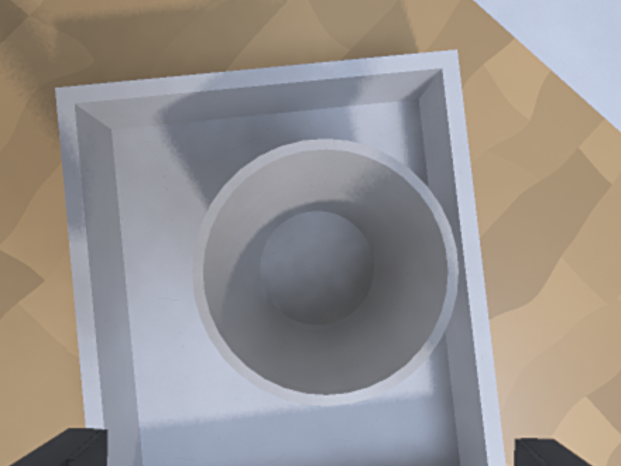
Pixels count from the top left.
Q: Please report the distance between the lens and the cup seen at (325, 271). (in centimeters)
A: Roughly 24.9 cm.
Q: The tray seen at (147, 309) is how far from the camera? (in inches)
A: Somewhere near 9.9 in.
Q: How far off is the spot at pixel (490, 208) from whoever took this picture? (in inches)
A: 10.2 in or so.
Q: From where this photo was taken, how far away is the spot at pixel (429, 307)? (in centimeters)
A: It's roughly 18.1 cm from the lens.
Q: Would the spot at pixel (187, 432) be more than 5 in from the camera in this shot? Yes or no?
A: Yes.
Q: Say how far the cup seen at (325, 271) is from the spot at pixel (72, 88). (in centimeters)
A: Straight line: 11.7 cm.
